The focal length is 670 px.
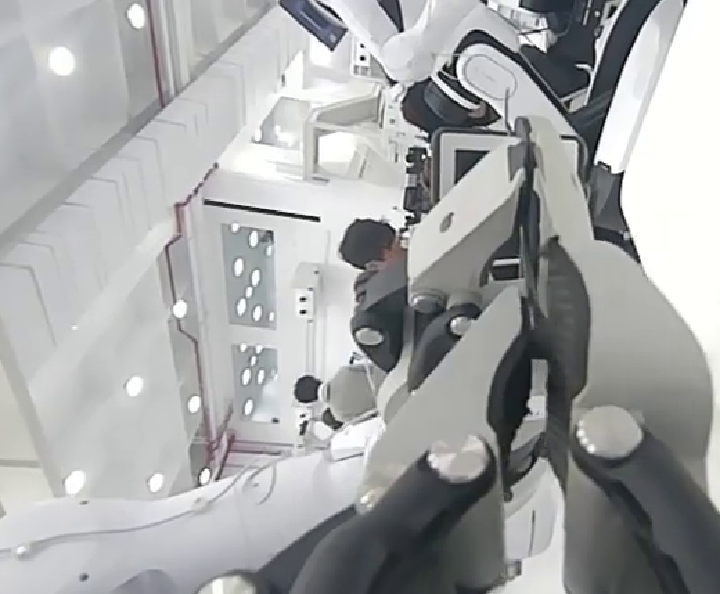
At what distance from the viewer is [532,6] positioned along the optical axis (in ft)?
7.524

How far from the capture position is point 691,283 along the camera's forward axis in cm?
36.6

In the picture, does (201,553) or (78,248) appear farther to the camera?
(78,248)

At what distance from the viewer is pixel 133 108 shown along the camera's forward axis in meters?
5.909

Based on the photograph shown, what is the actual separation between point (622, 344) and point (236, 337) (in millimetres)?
6388

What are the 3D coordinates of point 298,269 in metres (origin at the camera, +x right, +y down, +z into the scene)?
(-0.436, -0.255, 6.044)

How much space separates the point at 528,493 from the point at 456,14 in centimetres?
136.9

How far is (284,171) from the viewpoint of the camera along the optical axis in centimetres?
610.2

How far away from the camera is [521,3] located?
2.305 m

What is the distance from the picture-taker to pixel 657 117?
1.533 feet

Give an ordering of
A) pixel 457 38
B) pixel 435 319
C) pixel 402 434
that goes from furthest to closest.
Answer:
pixel 457 38 > pixel 435 319 > pixel 402 434

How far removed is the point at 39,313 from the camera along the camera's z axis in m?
5.298

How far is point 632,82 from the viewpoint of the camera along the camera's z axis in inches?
53.66

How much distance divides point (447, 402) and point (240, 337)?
250.49 inches

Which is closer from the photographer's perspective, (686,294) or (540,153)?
(540,153)

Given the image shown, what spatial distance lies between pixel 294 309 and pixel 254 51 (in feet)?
7.785

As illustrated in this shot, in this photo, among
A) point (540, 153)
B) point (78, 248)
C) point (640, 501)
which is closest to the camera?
point (640, 501)

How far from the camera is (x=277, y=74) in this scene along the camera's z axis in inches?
249.91

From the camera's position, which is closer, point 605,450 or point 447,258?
point 605,450

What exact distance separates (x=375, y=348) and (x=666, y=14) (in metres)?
1.444

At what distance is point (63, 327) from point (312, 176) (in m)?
2.230

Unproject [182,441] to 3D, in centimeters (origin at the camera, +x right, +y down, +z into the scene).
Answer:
(-161.6, 143.6, 698.2)

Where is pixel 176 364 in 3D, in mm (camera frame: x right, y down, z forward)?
(-1582, 640, 6653)
